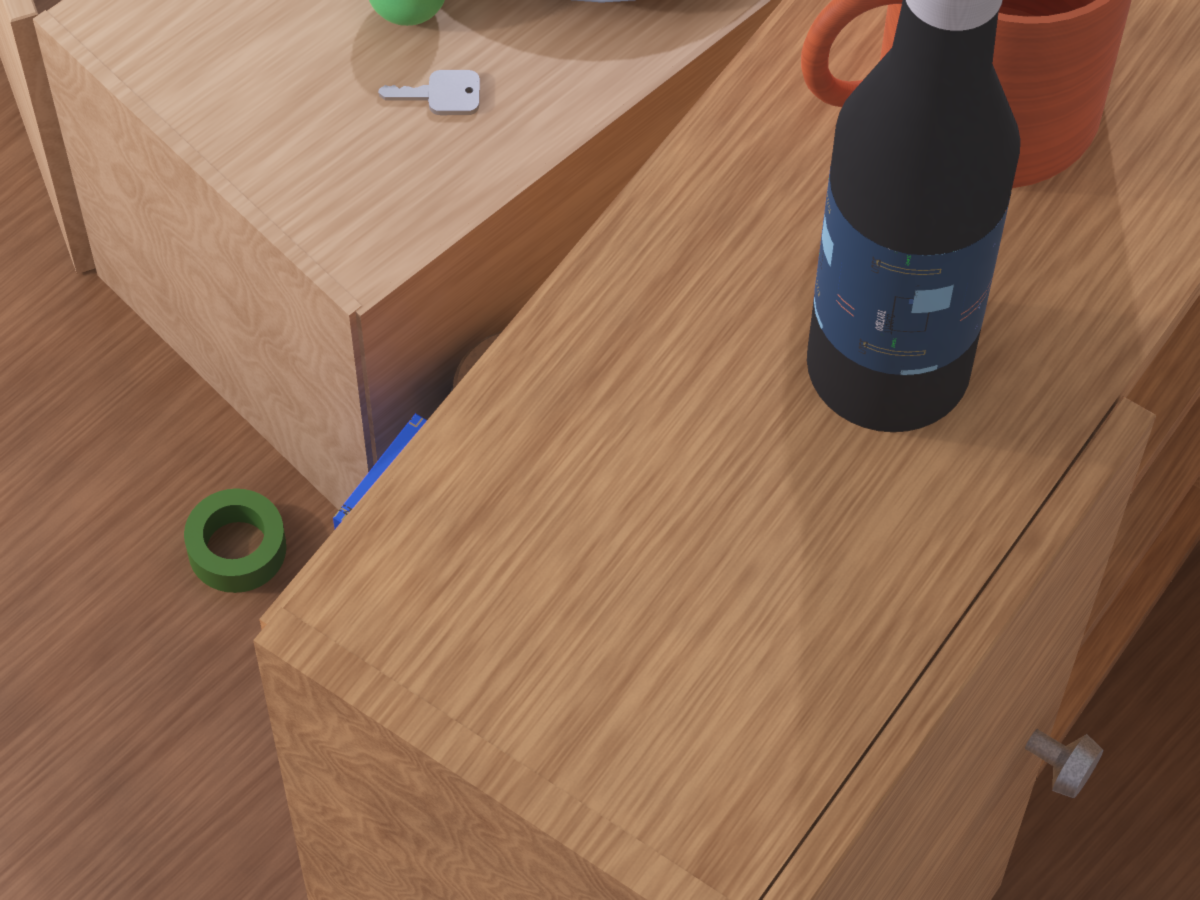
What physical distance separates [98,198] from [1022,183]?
1.986 feet

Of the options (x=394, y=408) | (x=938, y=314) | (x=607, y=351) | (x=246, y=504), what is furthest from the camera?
(x=246, y=504)

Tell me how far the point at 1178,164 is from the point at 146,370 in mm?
679

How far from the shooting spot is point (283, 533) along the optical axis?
155.9 centimetres

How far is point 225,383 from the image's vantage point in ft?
5.248

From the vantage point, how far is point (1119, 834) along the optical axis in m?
1.498

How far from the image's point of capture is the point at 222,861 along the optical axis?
4.882 ft

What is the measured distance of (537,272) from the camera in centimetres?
148.4

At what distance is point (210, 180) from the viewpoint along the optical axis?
4.638ft

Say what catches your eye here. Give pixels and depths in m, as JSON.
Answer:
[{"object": "key", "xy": [442, 92], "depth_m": 1.436}]

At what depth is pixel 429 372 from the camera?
147.0 centimetres

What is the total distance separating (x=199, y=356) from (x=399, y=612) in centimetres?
59.2

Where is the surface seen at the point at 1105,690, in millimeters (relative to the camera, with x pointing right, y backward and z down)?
(258, -1537, 123)

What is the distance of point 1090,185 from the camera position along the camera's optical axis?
1.132m

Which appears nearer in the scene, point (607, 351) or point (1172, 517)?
point (607, 351)

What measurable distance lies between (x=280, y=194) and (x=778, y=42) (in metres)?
0.332

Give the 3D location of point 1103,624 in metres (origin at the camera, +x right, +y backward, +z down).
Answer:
(0.257, -1.539, 0.089)

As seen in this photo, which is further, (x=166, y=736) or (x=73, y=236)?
(x=73, y=236)
